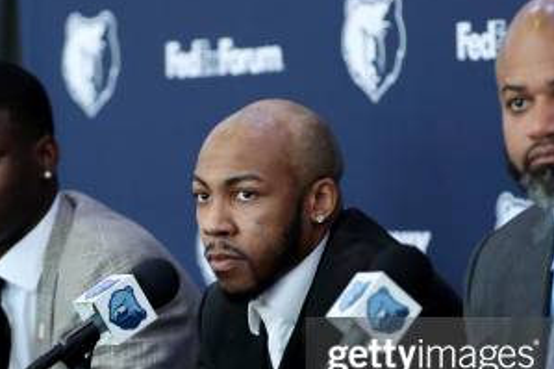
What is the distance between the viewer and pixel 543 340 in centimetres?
704

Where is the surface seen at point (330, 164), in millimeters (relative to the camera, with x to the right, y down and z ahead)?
(97, -37, 8137)

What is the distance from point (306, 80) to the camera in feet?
30.0

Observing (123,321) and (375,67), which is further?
(375,67)

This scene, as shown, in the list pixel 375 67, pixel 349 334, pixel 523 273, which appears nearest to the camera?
pixel 349 334

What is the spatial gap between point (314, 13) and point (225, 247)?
1291 millimetres

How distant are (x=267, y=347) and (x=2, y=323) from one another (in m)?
0.84

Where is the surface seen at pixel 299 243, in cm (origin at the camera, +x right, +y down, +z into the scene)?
(4, 11, 801)

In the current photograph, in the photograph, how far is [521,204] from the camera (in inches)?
327

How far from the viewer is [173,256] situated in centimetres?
958

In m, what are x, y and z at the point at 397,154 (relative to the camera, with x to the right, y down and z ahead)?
(0.23, -0.06, 8.79)

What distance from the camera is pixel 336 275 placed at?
7.87m

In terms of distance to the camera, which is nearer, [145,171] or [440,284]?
[440,284]

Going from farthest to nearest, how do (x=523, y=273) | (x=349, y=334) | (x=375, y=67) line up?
(x=375, y=67) → (x=523, y=273) → (x=349, y=334)

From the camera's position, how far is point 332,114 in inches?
355

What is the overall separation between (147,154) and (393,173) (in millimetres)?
1186

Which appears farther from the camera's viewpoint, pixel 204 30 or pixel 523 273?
pixel 204 30

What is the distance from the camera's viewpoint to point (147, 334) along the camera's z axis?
831 cm

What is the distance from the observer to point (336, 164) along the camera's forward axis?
8160 mm

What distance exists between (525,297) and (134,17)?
285 centimetres

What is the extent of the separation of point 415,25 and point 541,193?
1.77 metres

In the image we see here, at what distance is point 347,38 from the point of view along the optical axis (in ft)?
29.4

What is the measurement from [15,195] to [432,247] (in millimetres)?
808
